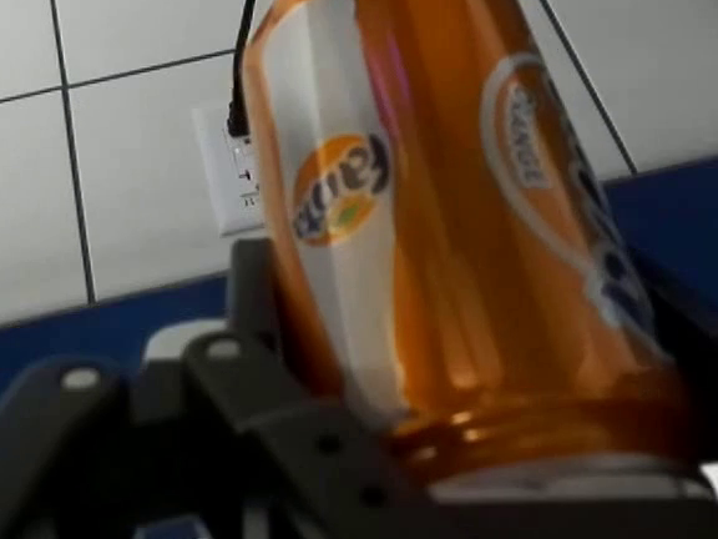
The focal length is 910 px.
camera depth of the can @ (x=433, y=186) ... 5.4 in
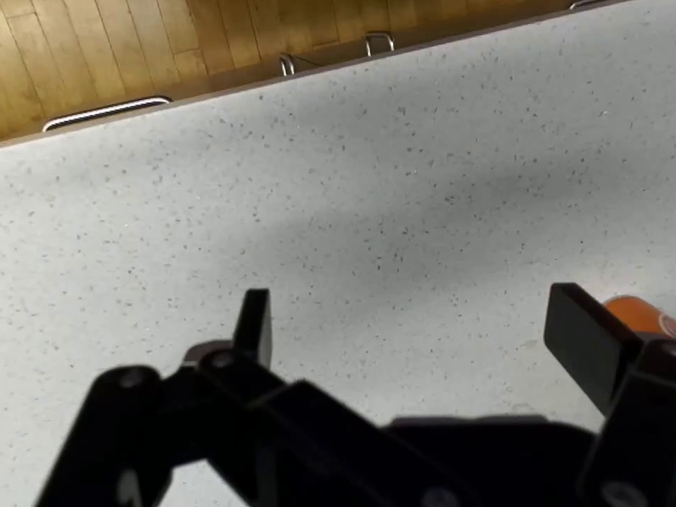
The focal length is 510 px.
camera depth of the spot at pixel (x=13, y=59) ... 39.6 in
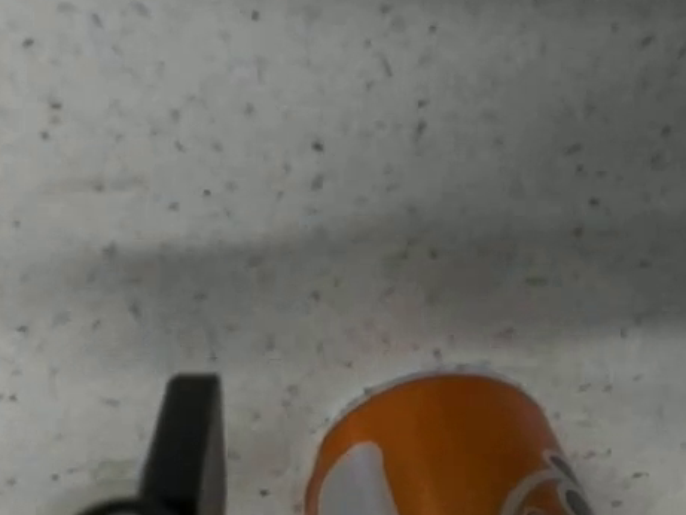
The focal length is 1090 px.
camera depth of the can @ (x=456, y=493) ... 7.9 in
